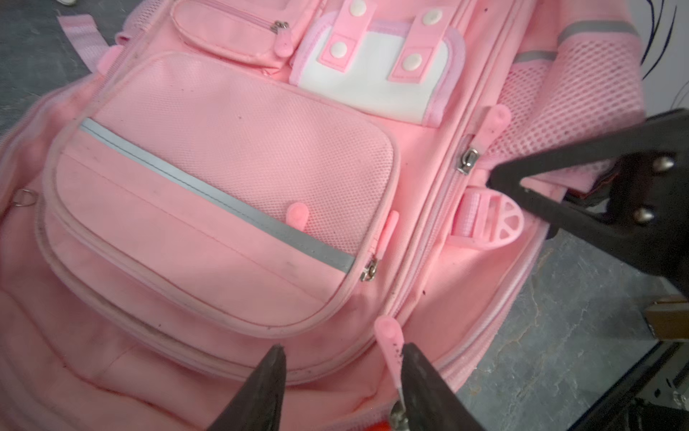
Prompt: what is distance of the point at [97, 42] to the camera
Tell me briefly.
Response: Roughly 24.0 centimeters from the viewpoint.

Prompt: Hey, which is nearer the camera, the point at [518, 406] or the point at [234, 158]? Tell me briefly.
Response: Closer: the point at [234, 158]

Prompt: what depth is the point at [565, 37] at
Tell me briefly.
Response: 13.0 centimeters, roughly.

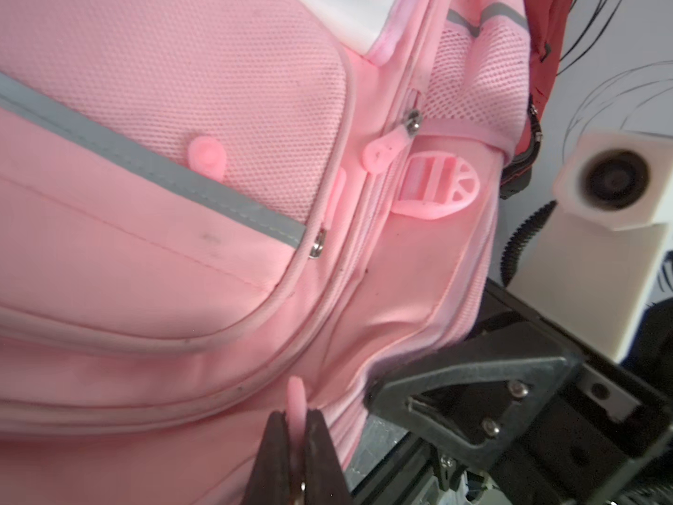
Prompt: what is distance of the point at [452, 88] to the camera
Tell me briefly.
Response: Roughly 15.7 centimeters from the viewpoint.

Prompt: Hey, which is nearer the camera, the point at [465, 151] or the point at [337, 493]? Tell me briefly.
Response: Closer: the point at [337, 493]

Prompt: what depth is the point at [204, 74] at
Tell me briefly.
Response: 9.9 centimeters, roughly.

